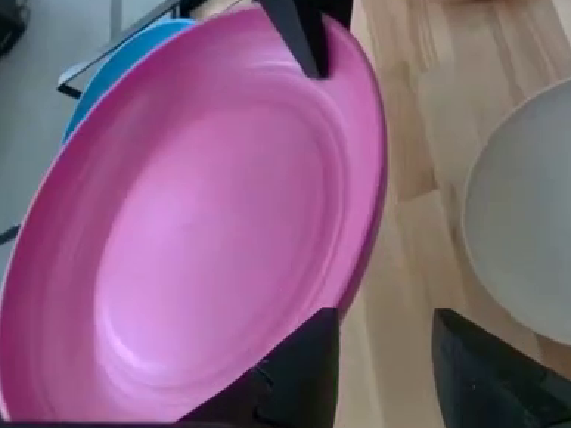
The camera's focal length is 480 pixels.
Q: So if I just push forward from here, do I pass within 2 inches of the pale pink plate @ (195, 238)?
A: no
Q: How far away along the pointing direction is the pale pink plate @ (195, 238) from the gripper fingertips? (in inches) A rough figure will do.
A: About 4 inches, forward only.
